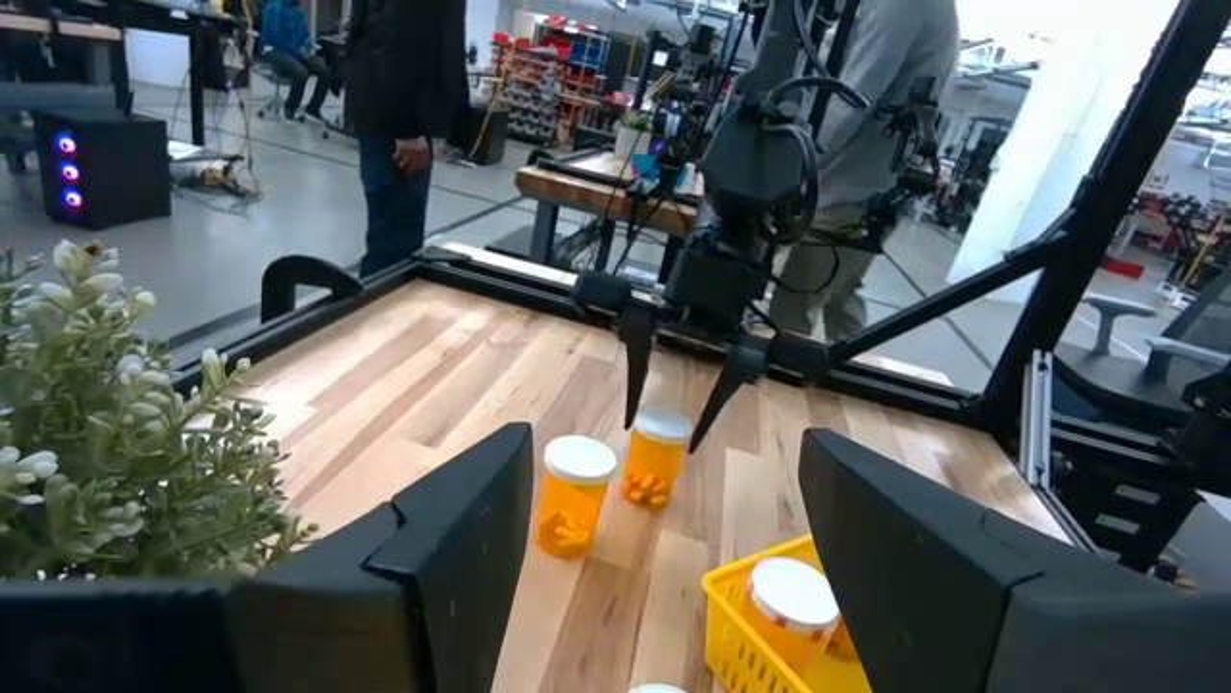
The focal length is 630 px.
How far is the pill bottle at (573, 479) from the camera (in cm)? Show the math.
Actual span ≈ 7.7 cm
Endpoints: (551, 554), (586, 438)
Span in the image = √((586 − 551)² + (554 − 438)²) = 121 px
Depth = focal length × actual span ÷ span in the image = 630 × 7.7 ÷ 121 = 40.1 cm
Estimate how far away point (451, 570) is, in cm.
6.7
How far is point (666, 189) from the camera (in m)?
1.691
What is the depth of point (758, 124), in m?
0.405
